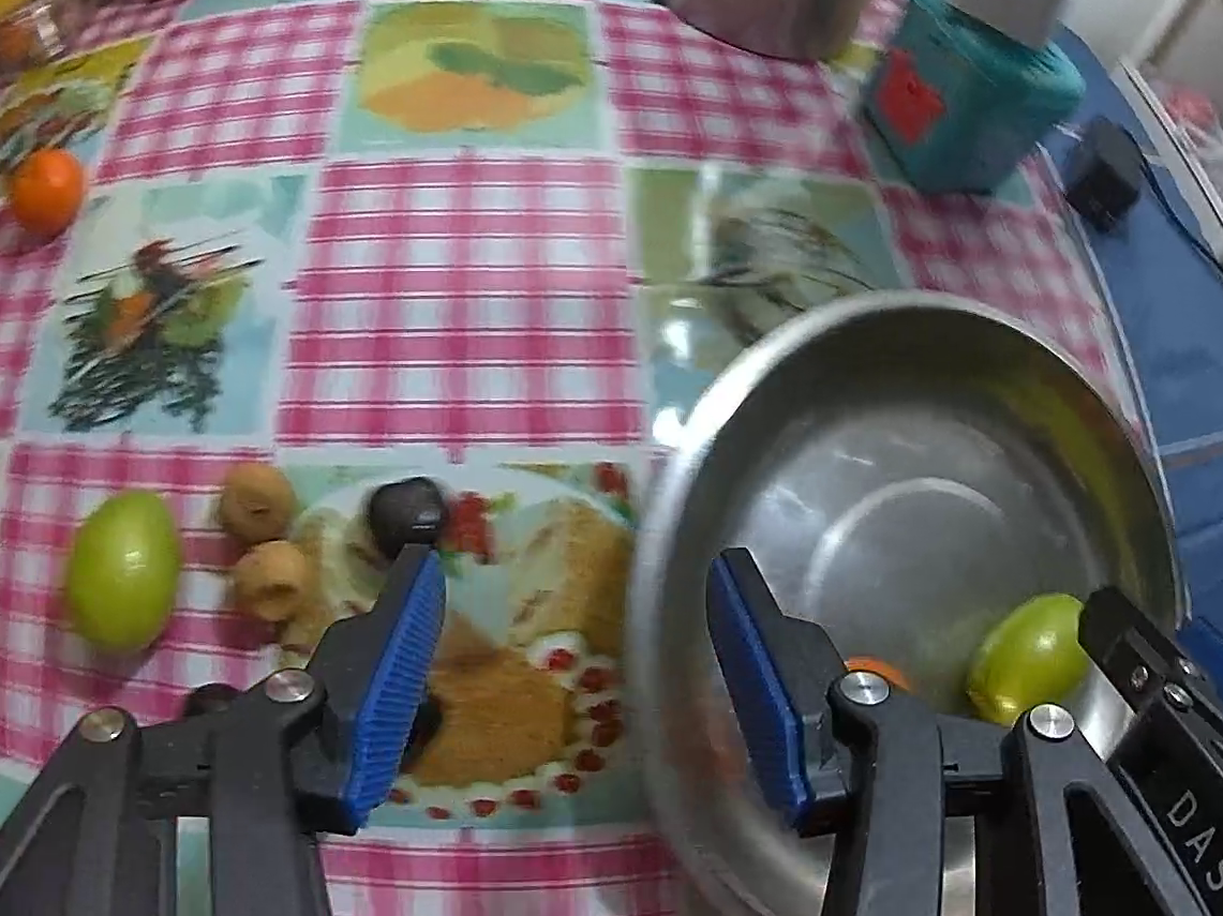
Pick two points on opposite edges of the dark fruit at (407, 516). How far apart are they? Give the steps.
Physical span: about 2.5 cm
Endpoints: (367, 530), (447, 503)
Apparent span = sqrt((447 - 367)^2 + (530 - 503)^2) = 84 px
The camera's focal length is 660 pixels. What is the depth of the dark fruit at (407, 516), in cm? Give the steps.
Depth = focal length * physical span / apparent span = 660 * 2.5 / 84 = 19.6 cm
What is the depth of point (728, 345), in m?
0.231
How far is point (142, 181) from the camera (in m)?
0.242
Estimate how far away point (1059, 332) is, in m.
0.252
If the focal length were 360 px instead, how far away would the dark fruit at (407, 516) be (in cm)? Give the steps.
Depth = focal length * physical span / apparent span = 360 * 2.5 / 84 = 10.7 cm
